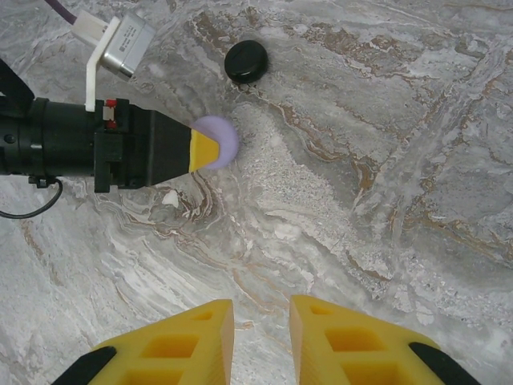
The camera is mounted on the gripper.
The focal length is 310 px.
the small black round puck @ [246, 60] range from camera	33 cm.
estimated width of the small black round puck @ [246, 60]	5 cm.
